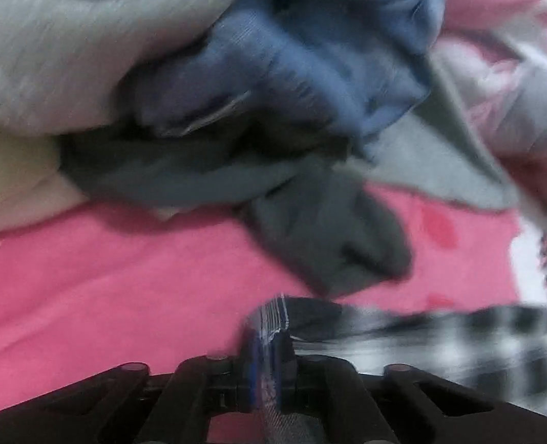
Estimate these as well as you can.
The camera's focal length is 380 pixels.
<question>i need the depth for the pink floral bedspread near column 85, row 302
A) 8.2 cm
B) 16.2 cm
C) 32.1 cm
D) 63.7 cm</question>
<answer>B)</answer>
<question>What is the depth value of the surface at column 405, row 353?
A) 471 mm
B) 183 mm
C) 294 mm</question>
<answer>B)</answer>
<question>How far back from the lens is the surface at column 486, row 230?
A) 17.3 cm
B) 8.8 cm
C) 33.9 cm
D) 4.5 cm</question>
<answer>C)</answer>
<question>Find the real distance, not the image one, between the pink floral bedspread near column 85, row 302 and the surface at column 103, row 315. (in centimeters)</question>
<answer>1.1 cm</answer>
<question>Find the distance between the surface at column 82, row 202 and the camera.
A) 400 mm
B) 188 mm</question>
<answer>B)</answer>
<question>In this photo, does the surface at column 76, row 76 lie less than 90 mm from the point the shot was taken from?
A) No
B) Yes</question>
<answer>A)</answer>
